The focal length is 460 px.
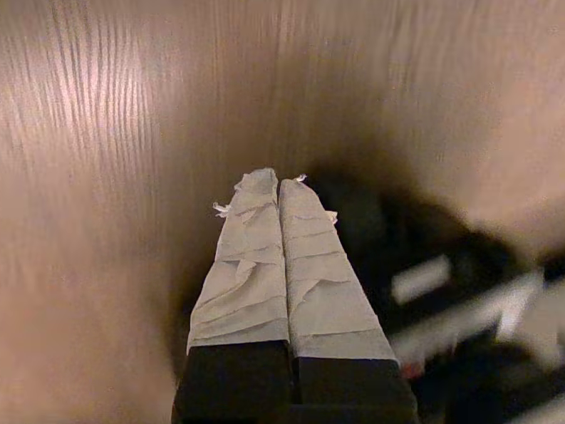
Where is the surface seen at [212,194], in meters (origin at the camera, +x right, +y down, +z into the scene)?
(-0.088, -0.022, 0.565)

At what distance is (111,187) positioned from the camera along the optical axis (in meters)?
0.480

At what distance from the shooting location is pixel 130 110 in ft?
1.399

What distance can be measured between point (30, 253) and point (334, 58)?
15.73 inches

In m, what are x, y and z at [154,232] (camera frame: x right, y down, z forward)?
(-0.160, 0.026, 0.561)

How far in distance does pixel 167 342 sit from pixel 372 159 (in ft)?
1.405

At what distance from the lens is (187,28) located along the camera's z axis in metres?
0.397

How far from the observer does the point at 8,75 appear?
34.6cm

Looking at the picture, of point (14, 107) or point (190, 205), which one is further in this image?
point (190, 205)

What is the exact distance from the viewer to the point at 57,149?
1.361ft

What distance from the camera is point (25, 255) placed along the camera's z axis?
1.590ft

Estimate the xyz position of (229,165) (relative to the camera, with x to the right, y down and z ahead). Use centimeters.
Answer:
(-6.4, -5.5, 54.8)

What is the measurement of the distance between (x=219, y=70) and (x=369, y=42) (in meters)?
0.183

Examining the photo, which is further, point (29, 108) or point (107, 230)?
point (107, 230)

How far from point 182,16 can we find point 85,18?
0.082 m

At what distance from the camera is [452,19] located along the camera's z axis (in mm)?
573

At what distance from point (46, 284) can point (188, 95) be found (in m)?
0.292

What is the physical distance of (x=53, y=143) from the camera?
1.343 feet

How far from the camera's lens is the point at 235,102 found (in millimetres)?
484

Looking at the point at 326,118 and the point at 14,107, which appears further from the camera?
the point at 326,118

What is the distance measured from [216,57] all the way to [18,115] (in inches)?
7.29
